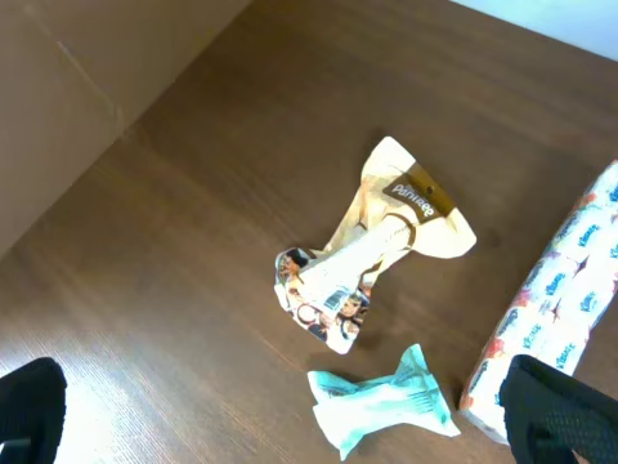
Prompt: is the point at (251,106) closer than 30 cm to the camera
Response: no

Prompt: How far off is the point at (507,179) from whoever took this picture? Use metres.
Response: 0.479 m

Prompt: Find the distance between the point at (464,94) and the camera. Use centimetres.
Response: 53.2 cm

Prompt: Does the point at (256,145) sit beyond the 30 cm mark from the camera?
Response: yes

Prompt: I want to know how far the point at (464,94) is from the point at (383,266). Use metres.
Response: 0.254 m

